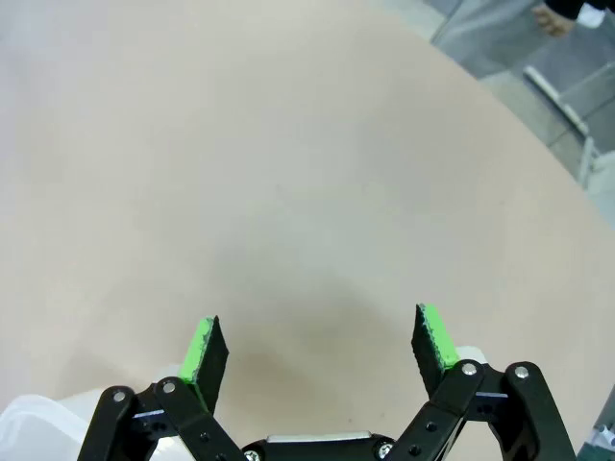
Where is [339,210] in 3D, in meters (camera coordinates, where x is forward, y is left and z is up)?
(0.258, -0.024, 0.020)

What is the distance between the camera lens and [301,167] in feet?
0.843

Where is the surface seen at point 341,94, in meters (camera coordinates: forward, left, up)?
(0.268, -0.028, 0.117)

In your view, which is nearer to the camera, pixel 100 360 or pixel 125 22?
pixel 100 360

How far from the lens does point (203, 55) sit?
0.257 metres

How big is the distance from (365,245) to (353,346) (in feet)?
0.248

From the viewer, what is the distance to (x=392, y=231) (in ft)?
0.858

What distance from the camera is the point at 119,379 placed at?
221 mm

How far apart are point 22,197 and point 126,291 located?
0.131 meters

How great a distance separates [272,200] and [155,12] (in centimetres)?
21.7

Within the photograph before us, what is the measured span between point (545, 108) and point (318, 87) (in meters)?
1.535

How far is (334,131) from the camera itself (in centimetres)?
26.4

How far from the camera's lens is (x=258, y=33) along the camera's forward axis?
26.6cm

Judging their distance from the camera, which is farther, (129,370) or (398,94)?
(398,94)

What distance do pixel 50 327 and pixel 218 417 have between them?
5.96 inches

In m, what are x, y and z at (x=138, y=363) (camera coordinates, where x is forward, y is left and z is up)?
(0.225, 0.124, -0.092)

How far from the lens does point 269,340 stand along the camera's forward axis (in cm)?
24.1

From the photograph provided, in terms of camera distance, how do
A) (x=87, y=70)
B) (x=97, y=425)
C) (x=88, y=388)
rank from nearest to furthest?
(x=97, y=425), (x=88, y=388), (x=87, y=70)

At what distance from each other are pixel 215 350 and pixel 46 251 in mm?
196

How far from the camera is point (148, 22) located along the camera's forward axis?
0.254 m

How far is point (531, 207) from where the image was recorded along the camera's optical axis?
0.932 feet

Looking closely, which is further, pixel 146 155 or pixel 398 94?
pixel 398 94

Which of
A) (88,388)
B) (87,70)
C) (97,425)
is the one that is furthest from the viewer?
(87,70)
